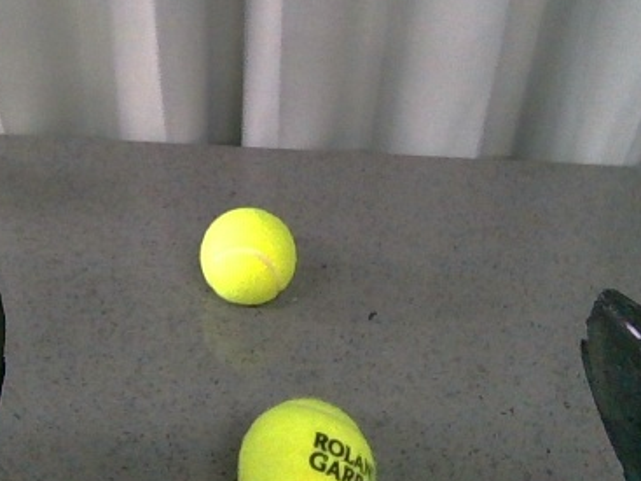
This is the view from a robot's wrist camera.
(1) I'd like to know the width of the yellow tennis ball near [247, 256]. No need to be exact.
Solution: Around 0.07 m.
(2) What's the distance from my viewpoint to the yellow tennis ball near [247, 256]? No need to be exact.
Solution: Around 0.46 m.
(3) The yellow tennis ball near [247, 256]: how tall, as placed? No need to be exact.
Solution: Around 0.06 m.
